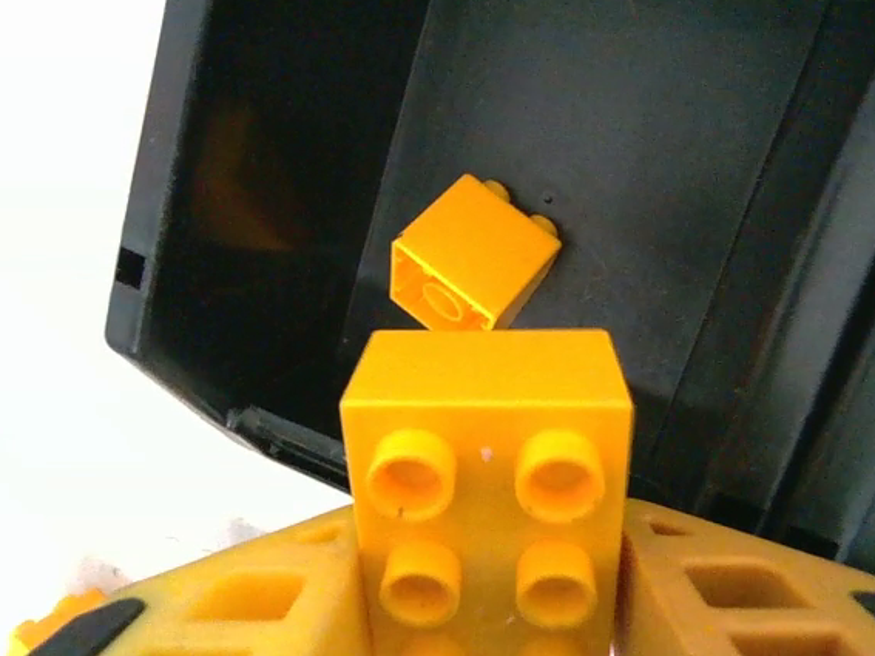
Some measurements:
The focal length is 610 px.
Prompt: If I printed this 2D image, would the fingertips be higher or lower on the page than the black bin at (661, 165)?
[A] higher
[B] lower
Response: [B]

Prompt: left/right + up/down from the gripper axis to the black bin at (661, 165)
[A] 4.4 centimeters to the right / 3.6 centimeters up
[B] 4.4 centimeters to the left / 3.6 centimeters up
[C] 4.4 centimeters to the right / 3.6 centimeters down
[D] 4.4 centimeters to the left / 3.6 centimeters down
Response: [A]

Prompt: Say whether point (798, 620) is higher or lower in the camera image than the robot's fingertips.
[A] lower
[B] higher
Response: [A]

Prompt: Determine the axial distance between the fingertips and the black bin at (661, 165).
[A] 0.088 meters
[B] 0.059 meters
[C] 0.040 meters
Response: [A]

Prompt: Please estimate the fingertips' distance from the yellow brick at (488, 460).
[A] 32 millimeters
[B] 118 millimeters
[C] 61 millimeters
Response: [A]

